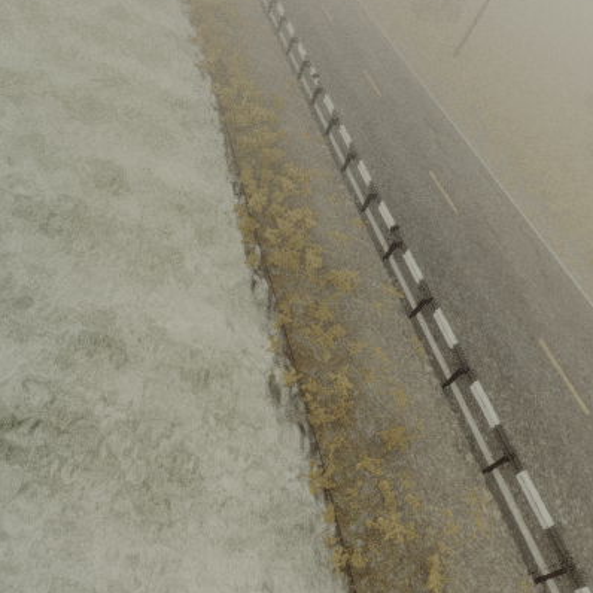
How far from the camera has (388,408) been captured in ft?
36.3

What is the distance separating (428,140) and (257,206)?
369 inches

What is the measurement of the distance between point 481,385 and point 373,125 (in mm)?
11129

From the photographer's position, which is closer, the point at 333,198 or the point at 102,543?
the point at 102,543

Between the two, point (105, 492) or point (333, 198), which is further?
point (333, 198)

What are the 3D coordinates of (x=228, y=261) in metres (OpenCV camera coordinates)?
(-1.76, -1.01, 12.90)

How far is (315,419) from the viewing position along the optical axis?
417 inches

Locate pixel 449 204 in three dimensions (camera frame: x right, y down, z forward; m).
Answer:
(5.50, -3.31, 16.39)

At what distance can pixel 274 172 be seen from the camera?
15.0 m

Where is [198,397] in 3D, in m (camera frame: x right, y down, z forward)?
(-1.99, 2.02, 10.62)

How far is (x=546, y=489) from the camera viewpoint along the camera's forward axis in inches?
424

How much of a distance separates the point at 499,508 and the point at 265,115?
13625mm

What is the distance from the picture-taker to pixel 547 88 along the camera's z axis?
93.4 ft

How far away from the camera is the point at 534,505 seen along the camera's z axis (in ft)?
32.5

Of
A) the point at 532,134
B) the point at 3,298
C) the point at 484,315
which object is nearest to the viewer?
the point at 3,298

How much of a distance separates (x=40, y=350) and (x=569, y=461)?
11.9 m

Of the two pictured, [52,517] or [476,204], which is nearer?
[52,517]

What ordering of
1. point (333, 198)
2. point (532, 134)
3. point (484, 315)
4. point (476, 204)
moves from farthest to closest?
1. point (532, 134)
2. point (476, 204)
3. point (333, 198)
4. point (484, 315)

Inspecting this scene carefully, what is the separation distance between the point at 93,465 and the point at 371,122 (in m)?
15.0

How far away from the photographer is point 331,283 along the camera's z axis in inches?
504

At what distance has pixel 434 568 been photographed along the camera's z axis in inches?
362

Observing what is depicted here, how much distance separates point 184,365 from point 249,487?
2856mm

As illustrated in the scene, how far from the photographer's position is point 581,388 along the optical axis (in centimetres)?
1288
